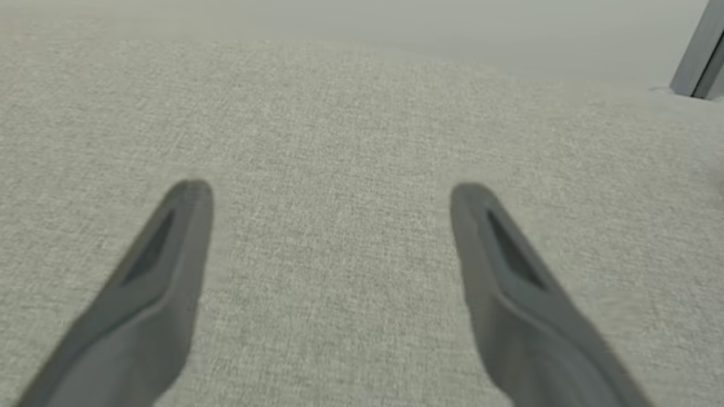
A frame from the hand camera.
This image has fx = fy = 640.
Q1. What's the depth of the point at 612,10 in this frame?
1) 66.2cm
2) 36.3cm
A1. 1

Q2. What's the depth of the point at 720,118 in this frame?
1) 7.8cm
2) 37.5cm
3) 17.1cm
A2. 2

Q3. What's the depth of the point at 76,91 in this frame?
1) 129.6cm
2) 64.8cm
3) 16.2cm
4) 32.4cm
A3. 4

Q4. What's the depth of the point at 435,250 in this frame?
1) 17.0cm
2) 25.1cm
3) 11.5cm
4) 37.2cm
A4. 2

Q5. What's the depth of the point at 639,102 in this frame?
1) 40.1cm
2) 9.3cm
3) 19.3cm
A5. 1

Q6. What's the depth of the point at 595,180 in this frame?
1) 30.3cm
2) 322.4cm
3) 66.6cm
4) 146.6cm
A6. 1

